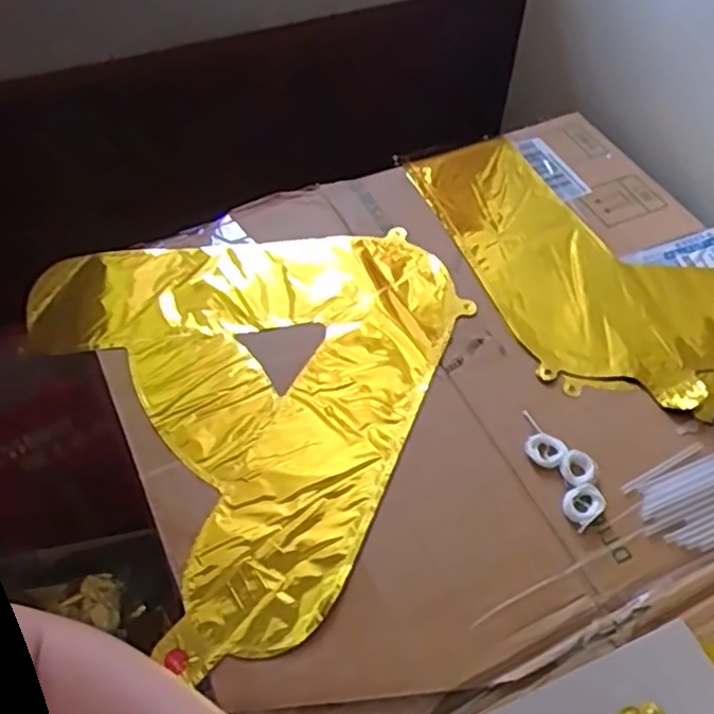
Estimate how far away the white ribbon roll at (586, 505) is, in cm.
51.6
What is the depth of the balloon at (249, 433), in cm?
60.9
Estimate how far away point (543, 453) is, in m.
0.542
